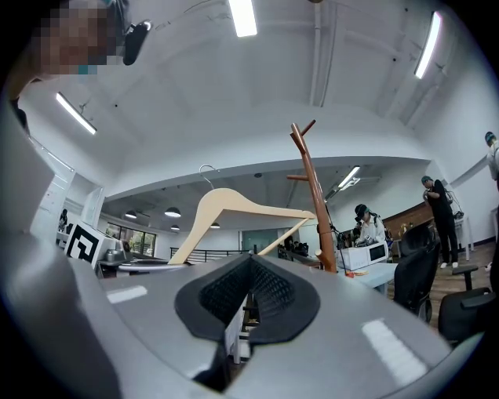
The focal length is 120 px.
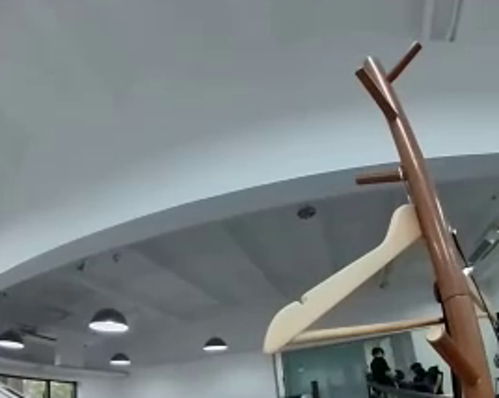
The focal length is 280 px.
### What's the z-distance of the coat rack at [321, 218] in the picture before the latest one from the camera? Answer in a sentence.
From where the picture was taken, the coat rack at [321, 218] in the picture before the latest one is about 0.31 m away.

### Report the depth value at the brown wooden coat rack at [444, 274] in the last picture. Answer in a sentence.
The brown wooden coat rack at [444, 274] in the last picture sits 0.25 m from the camera.

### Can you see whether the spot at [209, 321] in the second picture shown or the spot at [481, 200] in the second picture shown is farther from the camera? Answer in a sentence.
Between the spot at [209, 321] in the second picture shown and the spot at [481, 200] in the second picture shown, the greater distance from the camera belongs to the spot at [209, 321] in the second picture shown.

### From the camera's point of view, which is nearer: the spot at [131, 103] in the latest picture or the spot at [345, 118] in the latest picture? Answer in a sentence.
Comparing the spot at [131, 103] in the latest picture and the spot at [345, 118] in the latest picture, the smaller distance from the camera belongs to the spot at [345, 118] in the latest picture.

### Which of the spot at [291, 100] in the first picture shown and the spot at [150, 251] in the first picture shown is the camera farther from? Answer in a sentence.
Of the spot at [291, 100] in the first picture shown and the spot at [150, 251] in the first picture shown, the one farther from the camera is the spot at [150, 251] in the first picture shown.

